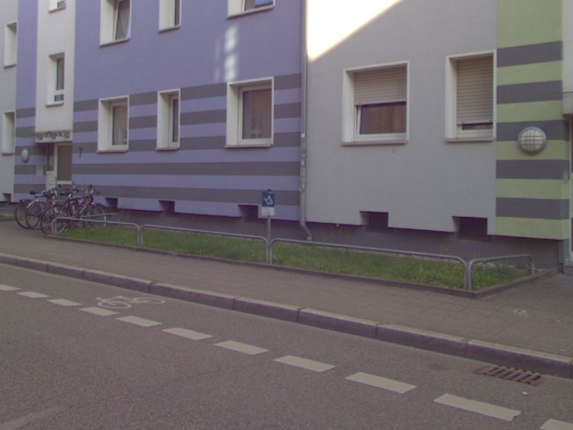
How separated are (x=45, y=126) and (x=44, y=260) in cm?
831

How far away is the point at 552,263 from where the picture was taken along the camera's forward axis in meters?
9.35

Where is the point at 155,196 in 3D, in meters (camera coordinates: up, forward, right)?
(0.41, 14.38, -3.12)

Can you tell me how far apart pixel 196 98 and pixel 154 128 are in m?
1.50

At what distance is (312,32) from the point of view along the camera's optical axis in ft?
37.7

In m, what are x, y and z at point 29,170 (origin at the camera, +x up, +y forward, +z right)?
(1.25, 17.69, -7.64)

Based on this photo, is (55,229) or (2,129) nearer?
(55,229)

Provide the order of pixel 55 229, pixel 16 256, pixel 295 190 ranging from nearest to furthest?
pixel 16 256, pixel 295 190, pixel 55 229

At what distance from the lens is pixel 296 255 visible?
33.2 ft

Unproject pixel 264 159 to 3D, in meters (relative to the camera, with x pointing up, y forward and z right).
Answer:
(1.09, 12.28, -0.45)

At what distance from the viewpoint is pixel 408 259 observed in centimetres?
998

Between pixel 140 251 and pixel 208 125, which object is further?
pixel 208 125

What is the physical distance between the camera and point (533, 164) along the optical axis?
30.5ft

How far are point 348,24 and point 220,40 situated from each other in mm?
3191

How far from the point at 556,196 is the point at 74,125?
12165 mm

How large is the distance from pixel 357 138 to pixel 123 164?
21.4 feet

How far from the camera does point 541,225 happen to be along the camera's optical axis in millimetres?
9244

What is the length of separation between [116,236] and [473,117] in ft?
24.0

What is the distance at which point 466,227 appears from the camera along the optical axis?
10261 mm

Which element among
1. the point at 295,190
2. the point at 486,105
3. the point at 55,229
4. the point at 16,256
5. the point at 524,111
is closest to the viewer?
the point at 524,111

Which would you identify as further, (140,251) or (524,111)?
(140,251)

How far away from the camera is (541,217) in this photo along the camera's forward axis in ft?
30.4

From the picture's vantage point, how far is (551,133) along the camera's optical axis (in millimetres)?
9103
